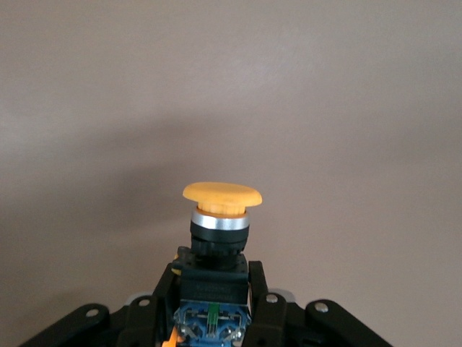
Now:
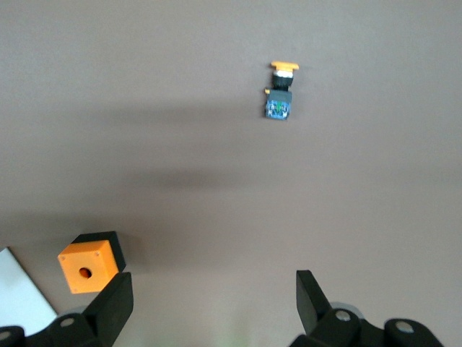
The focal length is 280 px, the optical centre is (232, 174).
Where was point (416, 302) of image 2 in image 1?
out of view
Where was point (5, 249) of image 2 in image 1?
out of view
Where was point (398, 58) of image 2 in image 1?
[439, 75]
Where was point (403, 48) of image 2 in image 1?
[442, 64]
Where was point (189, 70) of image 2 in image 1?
[228, 128]
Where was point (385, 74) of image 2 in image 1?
[428, 92]
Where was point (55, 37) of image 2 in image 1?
[79, 123]
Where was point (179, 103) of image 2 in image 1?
[222, 164]
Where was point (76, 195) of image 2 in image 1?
[123, 283]
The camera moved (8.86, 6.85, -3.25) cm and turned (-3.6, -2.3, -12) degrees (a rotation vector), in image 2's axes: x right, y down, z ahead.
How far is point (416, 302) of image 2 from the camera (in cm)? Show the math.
In image 1: out of view, so can't triangulate
Depth by eye ≈ 53.1 cm
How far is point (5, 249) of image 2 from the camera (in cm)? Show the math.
In image 1: out of view, so can't triangulate
Depth by eye ≈ 50.8 cm
